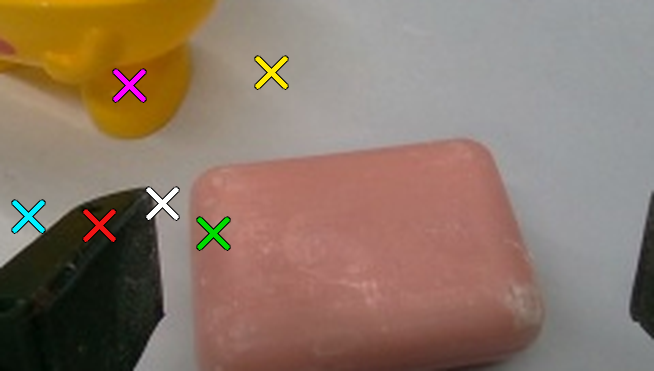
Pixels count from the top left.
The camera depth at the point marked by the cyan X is 17.1 centimetres.
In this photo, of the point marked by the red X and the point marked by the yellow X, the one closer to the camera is the point marked by the red X.
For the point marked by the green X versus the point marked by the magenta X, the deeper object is the point marked by the magenta X.
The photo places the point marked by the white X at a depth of 17.3 centimetres.
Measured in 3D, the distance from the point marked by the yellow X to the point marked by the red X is 12.6 centimetres.
